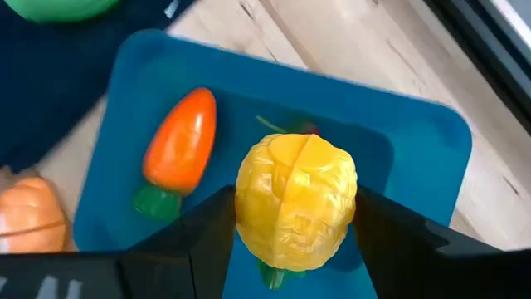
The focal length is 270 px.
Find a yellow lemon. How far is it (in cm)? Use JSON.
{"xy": [296, 199], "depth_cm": 8.7}
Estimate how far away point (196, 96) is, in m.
0.180
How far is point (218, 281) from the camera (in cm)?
8.2
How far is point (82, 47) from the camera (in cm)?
20.5
